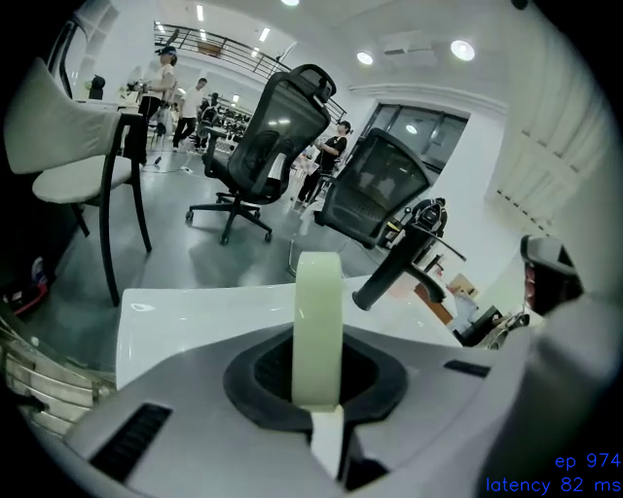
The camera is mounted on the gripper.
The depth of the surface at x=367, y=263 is 1965 mm.
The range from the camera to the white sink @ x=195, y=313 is 124 mm.
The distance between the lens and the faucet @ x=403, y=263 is 219 mm.
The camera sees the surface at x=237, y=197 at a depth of 979 mm.
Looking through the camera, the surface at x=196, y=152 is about 2486 mm away.
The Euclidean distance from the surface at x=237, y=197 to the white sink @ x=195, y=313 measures 1049 mm.
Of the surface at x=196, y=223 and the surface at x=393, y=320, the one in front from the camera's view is the surface at x=393, y=320.
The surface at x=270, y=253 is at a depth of 1056 mm.
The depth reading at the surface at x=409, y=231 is 209 mm.
